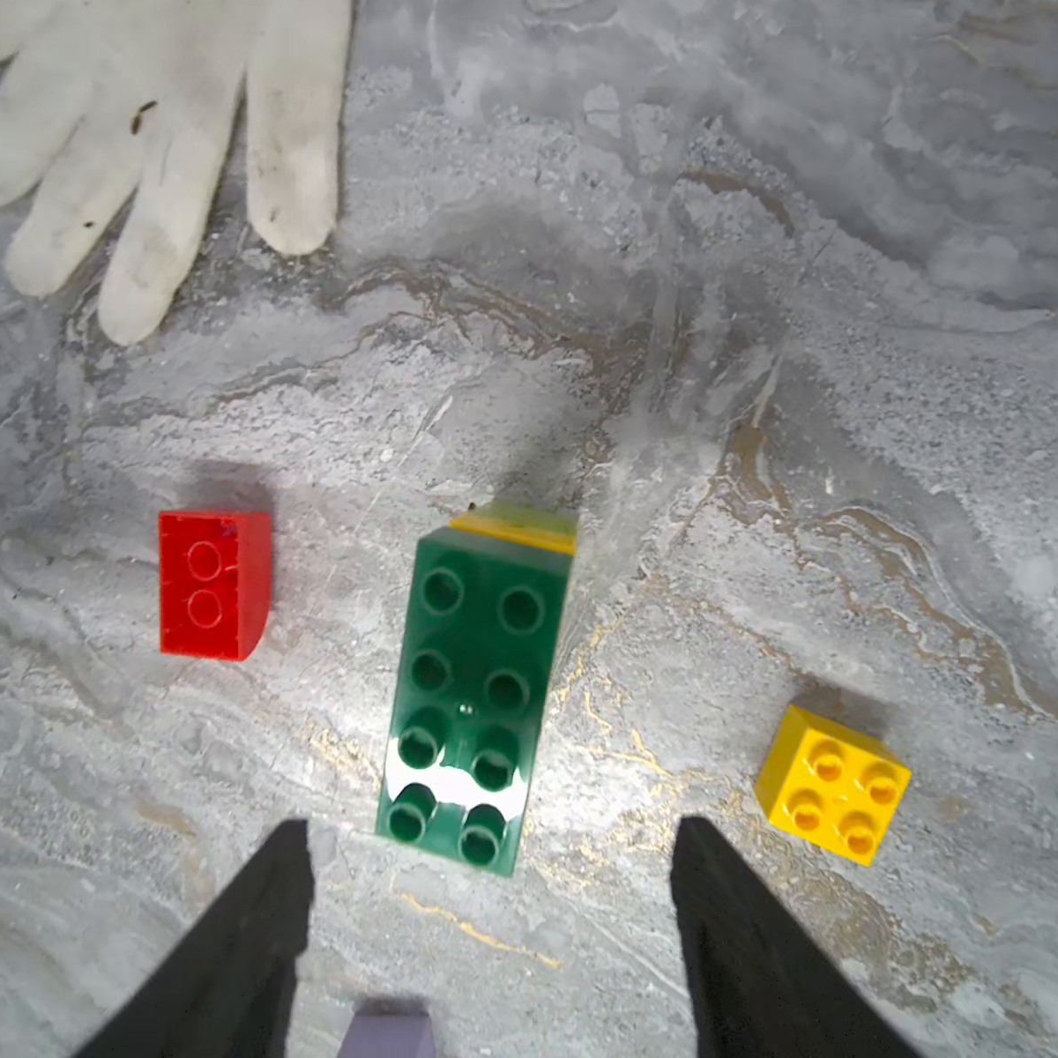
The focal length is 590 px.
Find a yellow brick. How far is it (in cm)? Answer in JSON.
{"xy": [831, 784], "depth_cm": 18.1}
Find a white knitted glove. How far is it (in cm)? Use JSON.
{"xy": [152, 137], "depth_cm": 21.8}
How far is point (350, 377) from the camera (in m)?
0.217
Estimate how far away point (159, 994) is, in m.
0.063
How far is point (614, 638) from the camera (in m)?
0.210
